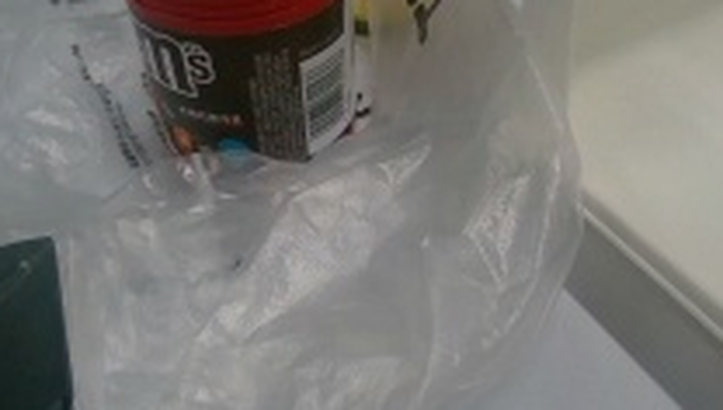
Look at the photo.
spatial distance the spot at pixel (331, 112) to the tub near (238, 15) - 4.8 cm
